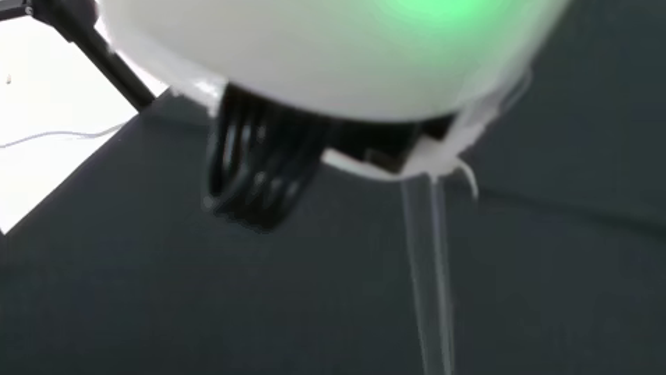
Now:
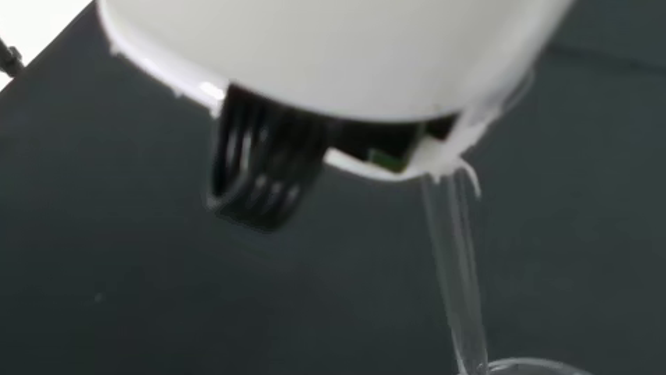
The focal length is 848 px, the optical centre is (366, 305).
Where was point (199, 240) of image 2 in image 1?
[196, 345]
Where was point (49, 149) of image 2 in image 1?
[59, 275]
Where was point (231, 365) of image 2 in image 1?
out of view
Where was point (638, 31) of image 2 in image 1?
[549, 179]
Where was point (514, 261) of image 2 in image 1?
[462, 355]
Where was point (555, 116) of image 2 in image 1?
[487, 243]
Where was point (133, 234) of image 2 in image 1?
[137, 342]
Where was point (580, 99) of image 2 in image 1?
[506, 230]
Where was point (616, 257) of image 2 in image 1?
[543, 350]
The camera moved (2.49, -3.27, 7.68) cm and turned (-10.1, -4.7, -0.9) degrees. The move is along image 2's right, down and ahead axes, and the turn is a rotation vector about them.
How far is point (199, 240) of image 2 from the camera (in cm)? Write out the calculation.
Match in image 1: (196, 345)
Lens distortion: small
Without the rotation = (196, 345) rotated by (10.1, 4.7, 0.9) degrees = (267, 193)
Shift in x = 267 - 199 = 68 px
Pixels from centre = 267 - 366 = -99 px
Depth = (focal length × move right - pixels from centre × move ahead) / shift = (848 × 2.49 - (-99) × 7.68) / 68 = (2111.52 - (-760.32)) / 68 = 2871.84 / 68 = 42.2 cm
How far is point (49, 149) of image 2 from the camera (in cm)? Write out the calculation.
Match in image 1: (59, 275)
Lens distortion: small
Without the rotation = (59, 275) rotated by (10.1, 4.7, 0.9) degrees = (132, 121)
Shift in x = 132 - 49 = 83 px
Pixels from centre = 132 - 366 = -234 px
Depth = (focal length × move right - pixels from centre × move ahead) / shift = (848 × 2.49 - (-234) × 7.68) / 83 = (2111.52 - (-1797.12)) / 83 = 3908.64 / 83 = 47.1 cm
